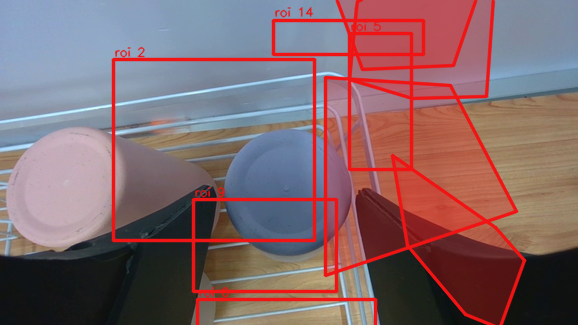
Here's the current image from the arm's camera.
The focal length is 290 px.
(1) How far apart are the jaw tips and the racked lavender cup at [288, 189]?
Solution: 1.6 centimetres.
